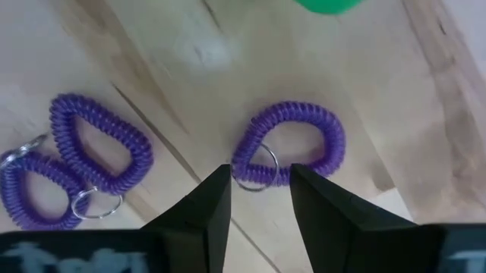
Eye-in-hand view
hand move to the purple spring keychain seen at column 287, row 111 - 1.0 cm right, 2.6 cm up, 1.4 cm forward.
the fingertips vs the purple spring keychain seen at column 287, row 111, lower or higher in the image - Lower.
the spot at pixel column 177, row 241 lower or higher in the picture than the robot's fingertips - Lower.
